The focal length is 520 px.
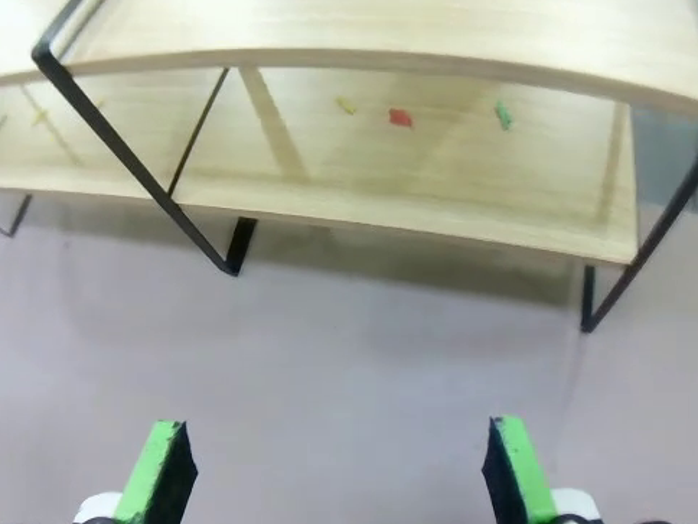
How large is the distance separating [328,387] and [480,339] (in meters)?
0.164

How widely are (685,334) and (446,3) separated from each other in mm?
435

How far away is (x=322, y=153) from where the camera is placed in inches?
17.41

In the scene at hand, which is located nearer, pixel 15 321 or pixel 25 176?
pixel 25 176

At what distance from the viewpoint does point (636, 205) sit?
0.374 meters

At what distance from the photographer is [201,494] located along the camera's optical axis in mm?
496

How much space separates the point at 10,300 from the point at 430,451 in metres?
0.613

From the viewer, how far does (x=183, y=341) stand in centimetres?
57.1

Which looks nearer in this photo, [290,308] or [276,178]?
[276,178]

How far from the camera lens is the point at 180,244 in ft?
2.050

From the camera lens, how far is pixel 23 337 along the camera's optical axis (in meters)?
0.617

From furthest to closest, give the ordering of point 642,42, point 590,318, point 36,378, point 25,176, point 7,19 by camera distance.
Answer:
point 36,378, point 25,176, point 590,318, point 7,19, point 642,42

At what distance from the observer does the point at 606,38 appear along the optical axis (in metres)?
0.222

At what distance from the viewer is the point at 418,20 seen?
24.4 centimetres

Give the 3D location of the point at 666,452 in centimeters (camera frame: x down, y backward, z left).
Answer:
(18.6, -42.9, -32.2)

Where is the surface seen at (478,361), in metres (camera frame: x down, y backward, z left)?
(0.099, -0.505, -0.130)

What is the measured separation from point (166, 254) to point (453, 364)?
0.370 meters

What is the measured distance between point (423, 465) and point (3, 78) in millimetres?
500

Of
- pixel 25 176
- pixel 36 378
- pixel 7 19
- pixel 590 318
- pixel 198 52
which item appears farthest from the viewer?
pixel 36 378

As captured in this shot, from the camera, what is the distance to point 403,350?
524mm

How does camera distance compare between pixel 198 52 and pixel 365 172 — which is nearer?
pixel 198 52

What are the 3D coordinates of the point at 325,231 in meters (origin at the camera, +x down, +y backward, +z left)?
(-0.035, -0.597, 0.027)

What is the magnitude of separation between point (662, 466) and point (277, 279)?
0.462 m
